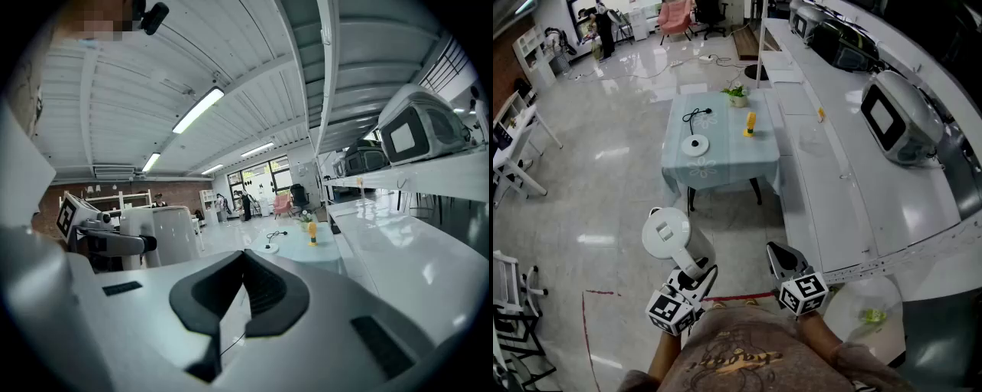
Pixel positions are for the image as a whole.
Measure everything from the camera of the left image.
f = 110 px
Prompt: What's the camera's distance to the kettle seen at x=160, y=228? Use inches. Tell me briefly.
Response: In this image, the depth of the kettle seen at x=160, y=228 is roughly 7.6in.

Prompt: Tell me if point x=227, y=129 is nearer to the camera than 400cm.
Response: yep

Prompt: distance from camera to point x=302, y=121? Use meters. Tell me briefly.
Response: The camera is separated from point x=302, y=121 by 2.629m.

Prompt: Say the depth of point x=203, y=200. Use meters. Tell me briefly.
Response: Relative to the camera, point x=203, y=200 sits at a depth of 5.137m.

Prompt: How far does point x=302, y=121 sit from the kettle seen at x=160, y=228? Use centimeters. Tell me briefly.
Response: Going straight from the kettle seen at x=160, y=228 to point x=302, y=121 covers 360.3cm.

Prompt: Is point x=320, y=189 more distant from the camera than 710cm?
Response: nope

